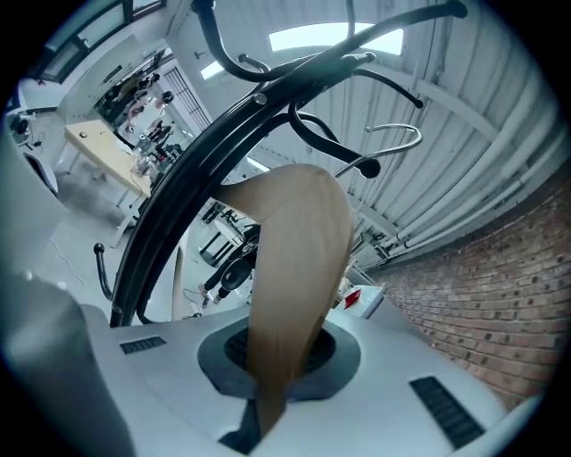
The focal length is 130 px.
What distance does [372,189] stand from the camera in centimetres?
184.4

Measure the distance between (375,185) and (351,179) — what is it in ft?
1.385

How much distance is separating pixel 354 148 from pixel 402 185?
2.621 feet

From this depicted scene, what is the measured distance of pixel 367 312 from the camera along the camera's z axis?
2.007 feet

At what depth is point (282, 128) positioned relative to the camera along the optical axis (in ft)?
7.099

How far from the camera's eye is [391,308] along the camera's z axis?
0.588 meters

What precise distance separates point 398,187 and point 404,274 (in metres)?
1.221

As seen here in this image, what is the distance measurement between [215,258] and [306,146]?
317.3 cm

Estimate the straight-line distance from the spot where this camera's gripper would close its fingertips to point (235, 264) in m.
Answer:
1.733

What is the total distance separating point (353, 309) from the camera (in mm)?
749

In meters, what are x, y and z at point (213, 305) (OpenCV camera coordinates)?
(-1.132, 1.202, 1.819)

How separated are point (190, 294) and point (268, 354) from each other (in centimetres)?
224.6

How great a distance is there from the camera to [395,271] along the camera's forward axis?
1.814 meters

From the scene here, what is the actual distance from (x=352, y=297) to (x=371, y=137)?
1.694 meters

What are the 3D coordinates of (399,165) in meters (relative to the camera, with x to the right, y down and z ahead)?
(1.357, -0.766, 1.224)

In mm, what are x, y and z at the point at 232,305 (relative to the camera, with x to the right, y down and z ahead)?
(-1000, 1439, 2258)

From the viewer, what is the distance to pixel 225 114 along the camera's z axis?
9.0cm

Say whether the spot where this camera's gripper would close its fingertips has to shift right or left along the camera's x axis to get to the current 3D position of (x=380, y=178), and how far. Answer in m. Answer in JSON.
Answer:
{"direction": "right", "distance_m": 1.344}

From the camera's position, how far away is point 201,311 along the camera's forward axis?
1.492 metres

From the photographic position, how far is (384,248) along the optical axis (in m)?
2.130
